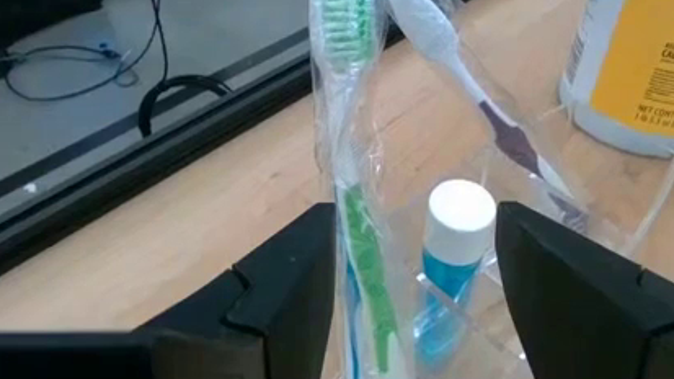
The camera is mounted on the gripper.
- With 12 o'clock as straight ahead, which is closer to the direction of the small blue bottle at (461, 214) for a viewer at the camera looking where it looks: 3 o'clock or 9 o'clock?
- 3 o'clock
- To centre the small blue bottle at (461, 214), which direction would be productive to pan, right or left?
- right
